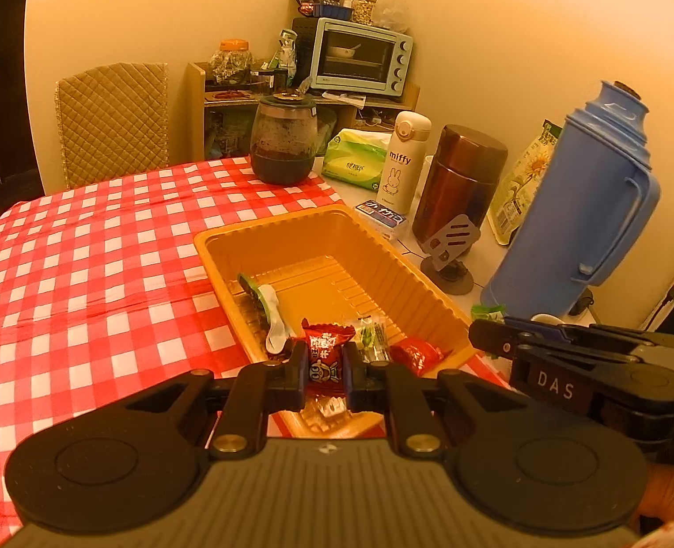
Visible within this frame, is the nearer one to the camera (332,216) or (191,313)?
(191,313)

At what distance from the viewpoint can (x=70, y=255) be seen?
0.365m

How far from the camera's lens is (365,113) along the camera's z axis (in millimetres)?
1263

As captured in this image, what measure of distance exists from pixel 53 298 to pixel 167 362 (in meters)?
0.200

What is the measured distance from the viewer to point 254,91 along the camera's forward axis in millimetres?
1028

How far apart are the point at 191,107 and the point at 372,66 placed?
741 millimetres

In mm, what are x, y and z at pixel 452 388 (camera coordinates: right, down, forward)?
(33, 32, 86)

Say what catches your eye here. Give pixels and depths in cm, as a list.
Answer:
- red candy [325,356]: 13.7 cm
- yellow tray [429,294]: 34.9 cm

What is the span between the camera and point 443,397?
0.088m

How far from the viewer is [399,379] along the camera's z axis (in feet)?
0.307

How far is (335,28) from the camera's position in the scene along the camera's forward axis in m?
0.962

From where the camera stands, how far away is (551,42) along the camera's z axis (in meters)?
0.635

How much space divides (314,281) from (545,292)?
29.5 cm

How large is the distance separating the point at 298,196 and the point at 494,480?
1.849 ft

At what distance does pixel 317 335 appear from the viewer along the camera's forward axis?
0.147 metres

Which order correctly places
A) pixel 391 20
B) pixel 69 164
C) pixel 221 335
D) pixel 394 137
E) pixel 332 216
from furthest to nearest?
pixel 391 20, pixel 69 164, pixel 394 137, pixel 332 216, pixel 221 335

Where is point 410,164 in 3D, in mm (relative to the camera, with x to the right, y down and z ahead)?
(123, -183, 523)

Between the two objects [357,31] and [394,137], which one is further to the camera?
[357,31]
